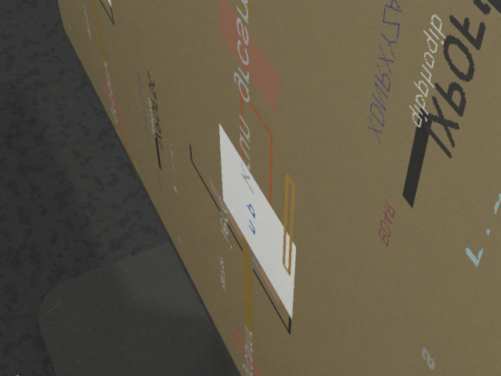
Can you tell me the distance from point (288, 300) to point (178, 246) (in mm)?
169

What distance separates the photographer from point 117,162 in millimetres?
615

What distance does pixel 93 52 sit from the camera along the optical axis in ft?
1.610

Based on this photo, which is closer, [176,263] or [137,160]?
[137,160]

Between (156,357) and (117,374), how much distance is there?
0.024 meters

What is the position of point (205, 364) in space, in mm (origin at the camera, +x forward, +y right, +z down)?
(503, -26, 103)

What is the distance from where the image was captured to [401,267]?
191 mm

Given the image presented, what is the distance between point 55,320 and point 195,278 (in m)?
0.129

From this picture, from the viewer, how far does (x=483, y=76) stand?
136 mm

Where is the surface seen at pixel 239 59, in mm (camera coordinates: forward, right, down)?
(247, -3, -37)

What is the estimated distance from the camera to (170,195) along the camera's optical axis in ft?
1.383

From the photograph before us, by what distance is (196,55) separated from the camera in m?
0.288

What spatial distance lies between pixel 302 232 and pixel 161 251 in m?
0.316

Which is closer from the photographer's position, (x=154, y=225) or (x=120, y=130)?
(x=120, y=130)

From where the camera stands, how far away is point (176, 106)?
343 mm

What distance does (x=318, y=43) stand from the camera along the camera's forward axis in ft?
0.627

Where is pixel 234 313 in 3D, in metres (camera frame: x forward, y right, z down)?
(0.376, -0.007, 0.055)

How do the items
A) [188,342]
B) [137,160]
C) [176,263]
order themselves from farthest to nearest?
[176,263], [188,342], [137,160]

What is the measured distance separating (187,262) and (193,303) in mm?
94

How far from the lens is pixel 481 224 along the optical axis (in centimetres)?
15.2

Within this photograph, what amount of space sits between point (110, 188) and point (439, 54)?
0.473m

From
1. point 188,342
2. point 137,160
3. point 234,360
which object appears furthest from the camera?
point 188,342
